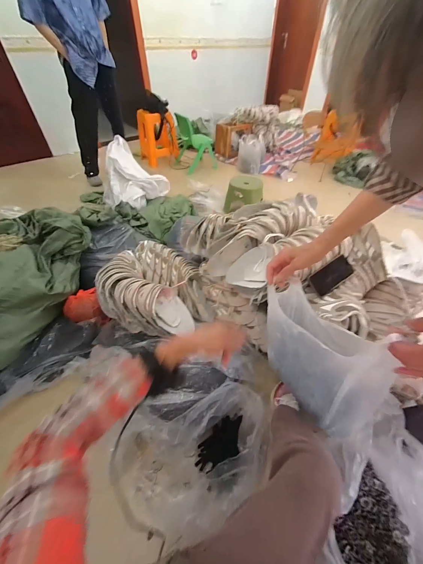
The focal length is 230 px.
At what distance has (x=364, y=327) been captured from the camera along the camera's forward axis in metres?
0.628

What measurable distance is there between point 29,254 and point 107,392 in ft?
3.535

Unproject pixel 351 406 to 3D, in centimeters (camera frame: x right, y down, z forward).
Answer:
(29.1, 25.8, 47.3)

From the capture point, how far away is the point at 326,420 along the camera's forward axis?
51.8cm

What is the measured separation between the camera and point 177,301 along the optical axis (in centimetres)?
94.3

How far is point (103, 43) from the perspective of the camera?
5.890 feet

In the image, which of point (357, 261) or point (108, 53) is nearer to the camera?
point (357, 261)

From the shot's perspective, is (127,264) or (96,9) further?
(96,9)

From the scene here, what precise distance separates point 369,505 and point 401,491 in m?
0.079

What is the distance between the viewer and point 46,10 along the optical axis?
1.573m

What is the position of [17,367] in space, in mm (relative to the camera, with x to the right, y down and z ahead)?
(-834, 366, 981)

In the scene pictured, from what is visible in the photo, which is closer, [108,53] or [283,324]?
[283,324]

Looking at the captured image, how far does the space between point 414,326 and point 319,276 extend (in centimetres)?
68.4

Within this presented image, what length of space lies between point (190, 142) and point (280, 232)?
204.0 cm

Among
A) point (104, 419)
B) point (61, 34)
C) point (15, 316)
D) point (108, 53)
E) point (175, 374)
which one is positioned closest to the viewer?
point (104, 419)

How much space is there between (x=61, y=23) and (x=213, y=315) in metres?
2.361

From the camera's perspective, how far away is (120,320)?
88.0 centimetres

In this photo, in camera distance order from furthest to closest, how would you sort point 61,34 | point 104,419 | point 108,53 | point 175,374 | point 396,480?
point 108,53
point 61,34
point 175,374
point 396,480
point 104,419

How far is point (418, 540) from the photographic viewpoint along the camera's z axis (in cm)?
46.8

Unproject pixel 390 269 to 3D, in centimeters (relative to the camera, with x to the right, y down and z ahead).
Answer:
(91.0, -6.2, 115.8)

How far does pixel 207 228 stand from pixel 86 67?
1.922 metres

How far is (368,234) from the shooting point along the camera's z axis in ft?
2.567

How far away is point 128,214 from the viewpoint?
151.9cm
